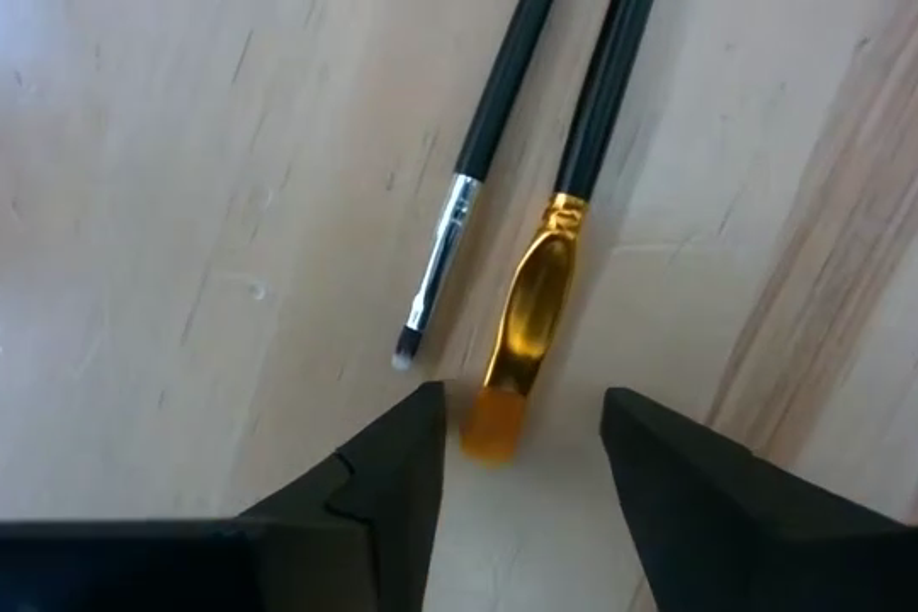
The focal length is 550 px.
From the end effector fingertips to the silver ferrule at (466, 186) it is 0.046 m.
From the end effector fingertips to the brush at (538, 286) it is 0.030 m.
